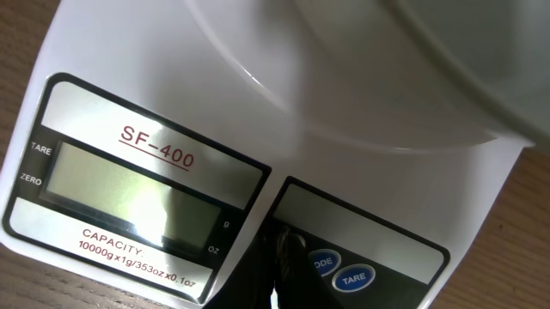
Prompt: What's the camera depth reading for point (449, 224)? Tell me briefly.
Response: Relative to the camera, point (449, 224) sits at a depth of 9.8 centimetres.

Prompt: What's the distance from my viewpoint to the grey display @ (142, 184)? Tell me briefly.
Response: The range from the camera to the grey display @ (142, 184) is 8.6 centimetres.

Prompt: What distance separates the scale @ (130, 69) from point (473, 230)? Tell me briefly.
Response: The straight-line distance between the scale @ (130, 69) and point (473, 230) is 12.5 centimetres.

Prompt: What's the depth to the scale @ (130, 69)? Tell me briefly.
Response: The scale @ (130, 69) sits 7.9 centimetres from the camera.

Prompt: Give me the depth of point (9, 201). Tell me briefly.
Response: Along the camera's viewing axis, point (9, 201) is 8.4 centimetres out.

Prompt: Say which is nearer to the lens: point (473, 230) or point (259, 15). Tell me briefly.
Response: Measured from the camera, the closer of point (473, 230) and point (259, 15) is point (259, 15).

